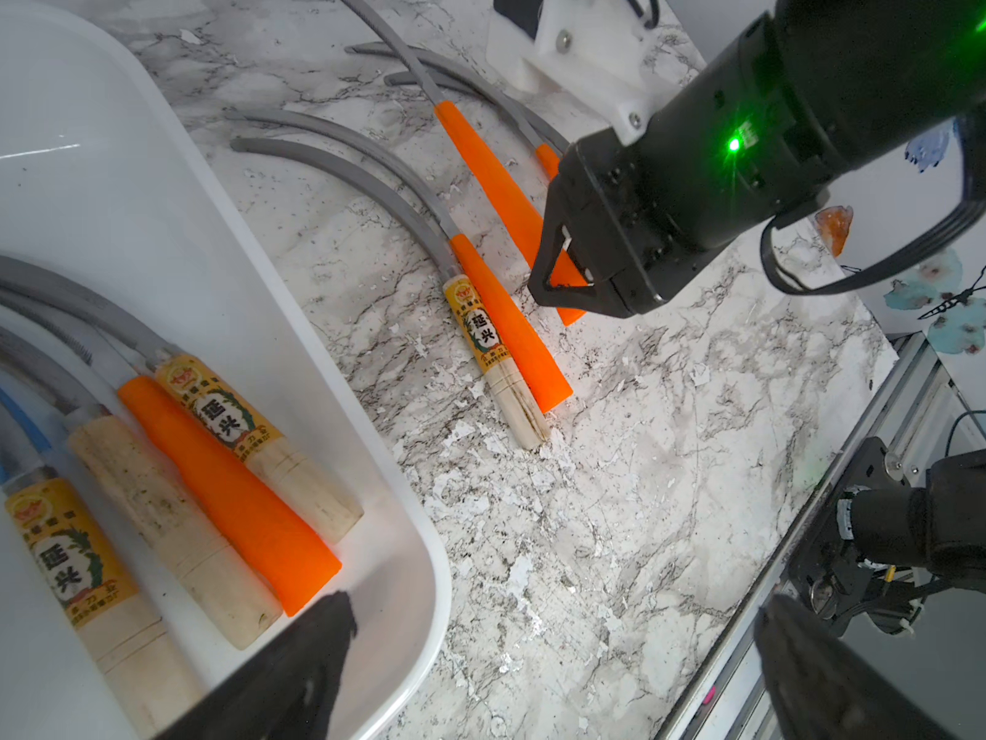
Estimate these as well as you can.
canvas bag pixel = not in this picture
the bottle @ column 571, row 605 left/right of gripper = can't see any bottle
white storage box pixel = column 142, row 211
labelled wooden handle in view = yes
